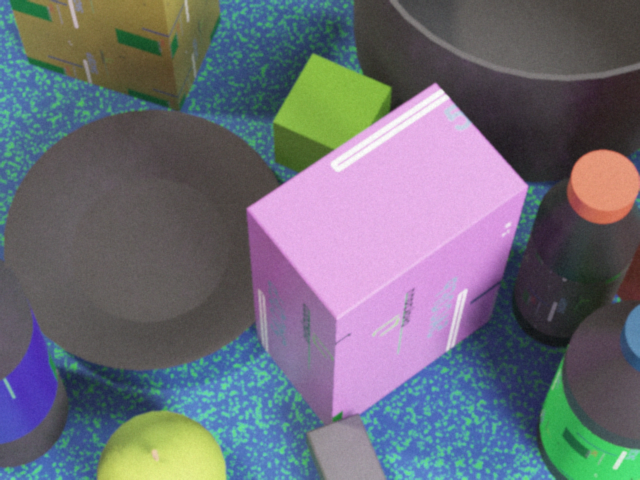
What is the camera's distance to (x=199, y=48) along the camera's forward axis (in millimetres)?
879

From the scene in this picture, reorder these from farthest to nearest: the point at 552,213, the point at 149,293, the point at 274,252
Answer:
the point at 149,293 > the point at 552,213 > the point at 274,252

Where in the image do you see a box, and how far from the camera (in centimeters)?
(382,254), 67.4 centimeters

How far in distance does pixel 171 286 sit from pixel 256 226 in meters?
0.160

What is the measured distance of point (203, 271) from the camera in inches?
33.01

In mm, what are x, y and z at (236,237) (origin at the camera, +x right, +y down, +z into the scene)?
(-44, -1, 844)

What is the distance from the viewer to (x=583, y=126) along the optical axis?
808 millimetres

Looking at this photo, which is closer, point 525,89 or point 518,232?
point 525,89

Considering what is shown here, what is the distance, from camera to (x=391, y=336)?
28.95 inches

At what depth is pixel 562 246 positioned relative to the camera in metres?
0.731

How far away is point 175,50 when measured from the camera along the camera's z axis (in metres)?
0.831

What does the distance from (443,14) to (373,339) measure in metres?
0.258

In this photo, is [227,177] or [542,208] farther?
[227,177]

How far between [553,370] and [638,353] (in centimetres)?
15.4

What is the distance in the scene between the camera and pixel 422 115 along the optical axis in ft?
2.302

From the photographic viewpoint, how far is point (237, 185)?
2.789 ft

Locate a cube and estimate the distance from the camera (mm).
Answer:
(325, 112), 830 mm

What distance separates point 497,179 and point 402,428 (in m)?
0.174

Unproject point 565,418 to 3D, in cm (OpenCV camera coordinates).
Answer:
(11.3, 8.2, 73.4)
